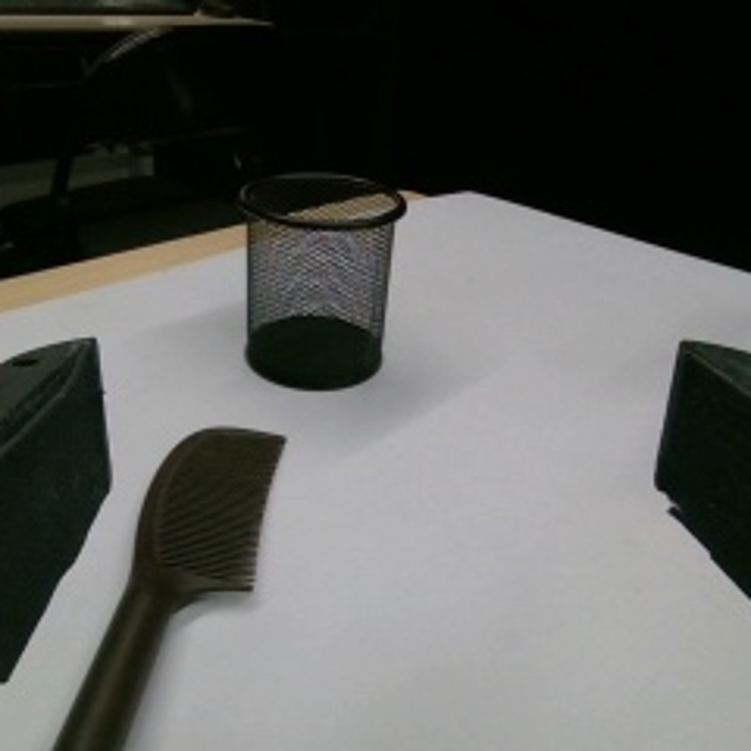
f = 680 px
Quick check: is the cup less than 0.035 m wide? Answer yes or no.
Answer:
no
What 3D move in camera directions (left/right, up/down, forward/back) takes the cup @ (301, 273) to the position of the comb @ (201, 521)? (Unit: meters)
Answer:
0.037 left; 0.113 down; 0.070 back
